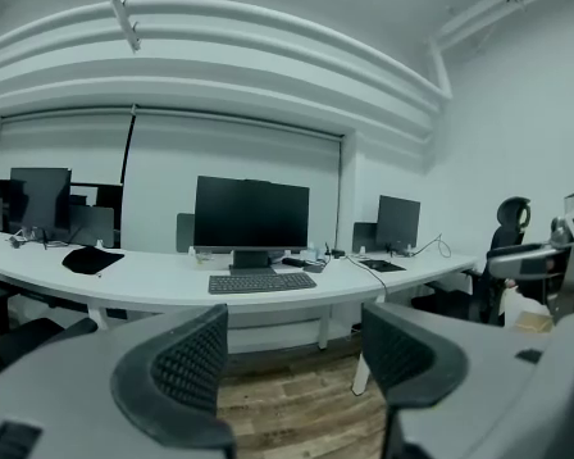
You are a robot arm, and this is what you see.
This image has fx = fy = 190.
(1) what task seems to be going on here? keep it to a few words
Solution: maybe moving up to a desk
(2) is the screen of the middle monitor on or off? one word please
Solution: off
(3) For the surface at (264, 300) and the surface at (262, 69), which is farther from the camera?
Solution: I'd go with the surface at (262, 69).
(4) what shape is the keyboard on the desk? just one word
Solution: rectangular
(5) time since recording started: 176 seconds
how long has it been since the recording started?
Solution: it's been 176 seconds since the recording started.
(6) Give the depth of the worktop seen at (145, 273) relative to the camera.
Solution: 29.8 inches, roughly.
